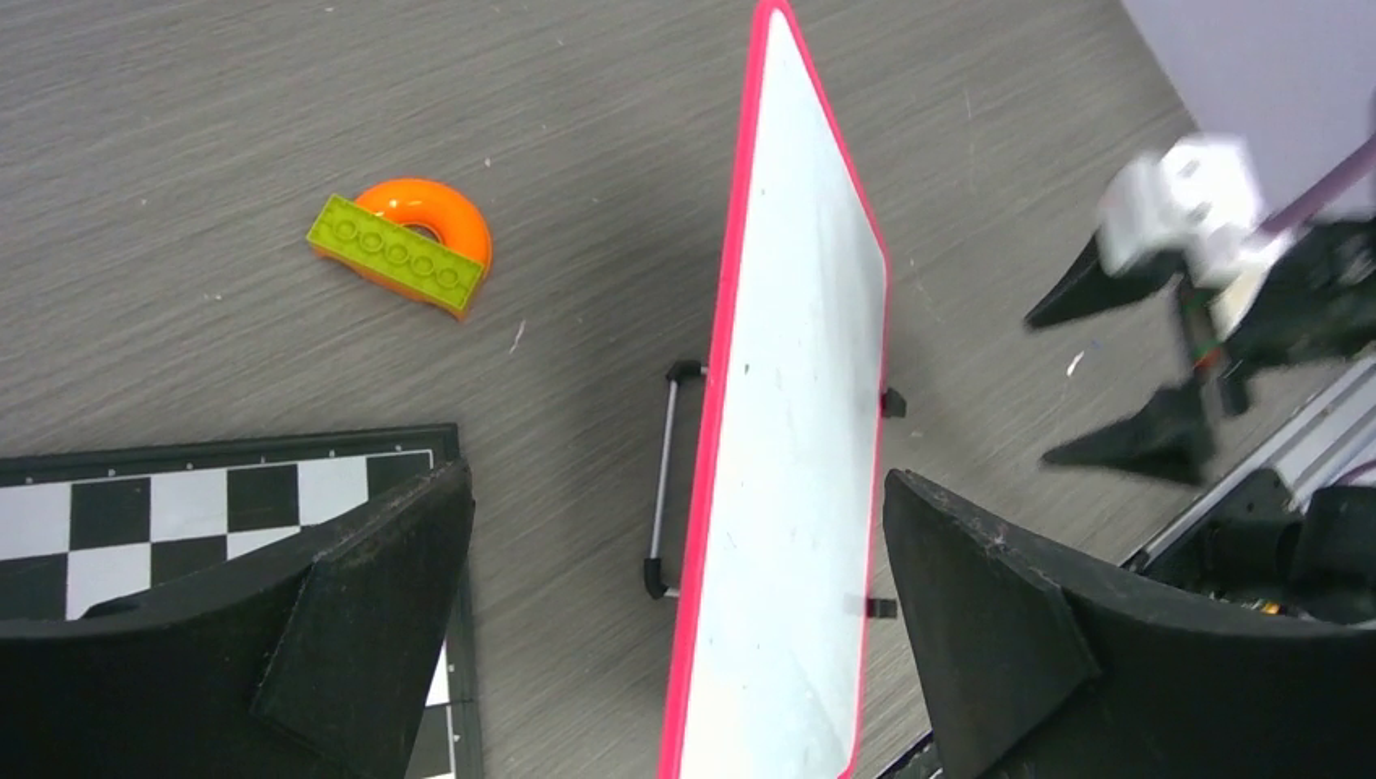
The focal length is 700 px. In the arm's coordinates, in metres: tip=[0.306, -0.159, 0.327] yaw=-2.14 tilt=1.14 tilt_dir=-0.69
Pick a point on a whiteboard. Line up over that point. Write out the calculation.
Whiteboard: at (766, 674)
Spot straight below the gripper: (554, 540)
Gap right in the image: about 0.072 m
Gap up in the image: about -0.059 m
Image right, in the arm's axes = (cos(yaw), sin(yaw)) = (cos(-2.14), sin(-2.14)) = (-0.539, -0.842)
Image up, in the arm's axes = (-sin(yaw), cos(yaw)) = (0.842, -0.539)
Move = gap right * image right + gap up * image up = 0.072 * (-0.539, -0.842) + (-0.059) * (0.842, -0.539) = (-0.088, -0.029) m
New position = tip + move = (0.306, -0.159) + (-0.088, -0.029) = (0.218, -0.188) m
Distance to move = sqrt((-0.088)^2 + (-0.029)^2) = 0.093 m
Lined up before moving (within 0.02 m)? 0.093 >= 0.02, so no
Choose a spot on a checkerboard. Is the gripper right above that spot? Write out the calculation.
Checkerboard: at (122, 520)
Spot straight below the gripper: (554, 540)
Gap right in the image: about -0.227 m
Gap up in the image: about 0.006 m
Image right, in the arm's axes = (cos(yaw), sin(yaw)) = (cos(-2.14), sin(-2.14)) = (-0.539, -0.842)
Image up, in the arm's axes = (-sin(yaw), cos(yaw)) = (0.842, -0.539)
Move = gap right * image right + gap up * image up = -0.227 * (-0.539, -0.842) + 0.006 * (0.842, -0.539) = (0.127, 0.188) m
New position = tip + move = (0.306, -0.159) + (0.127, 0.188) = (0.433, 0.029) m
Distance to move = sqrt(0.127^2 + 0.188^2) = 0.227 m
Lined up (within 0.02 m)? 0.227 >= 0.02, so no
